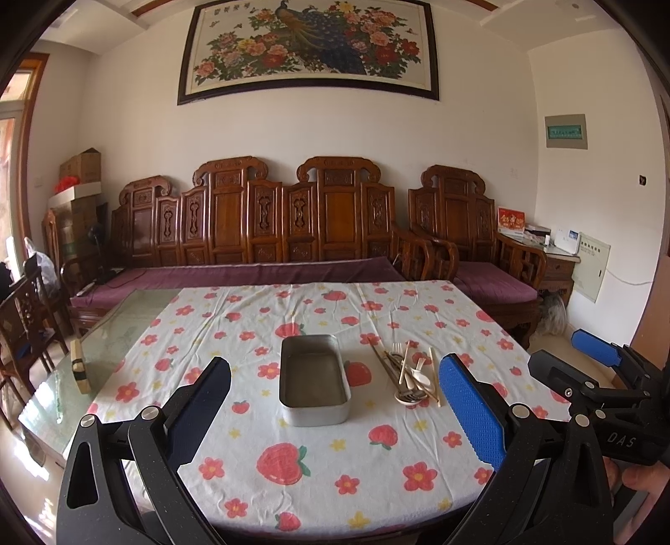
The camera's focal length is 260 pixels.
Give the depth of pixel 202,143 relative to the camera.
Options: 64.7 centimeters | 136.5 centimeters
136.5 centimeters
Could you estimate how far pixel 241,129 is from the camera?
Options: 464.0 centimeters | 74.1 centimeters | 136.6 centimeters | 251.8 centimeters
136.6 centimeters
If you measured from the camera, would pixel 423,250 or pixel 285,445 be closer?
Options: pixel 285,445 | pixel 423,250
pixel 285,445
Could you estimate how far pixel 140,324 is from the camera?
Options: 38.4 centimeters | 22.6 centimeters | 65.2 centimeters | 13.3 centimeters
65.2 centimeters
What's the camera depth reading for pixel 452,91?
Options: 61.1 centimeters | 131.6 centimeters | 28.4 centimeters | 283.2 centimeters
131.6 centimeters
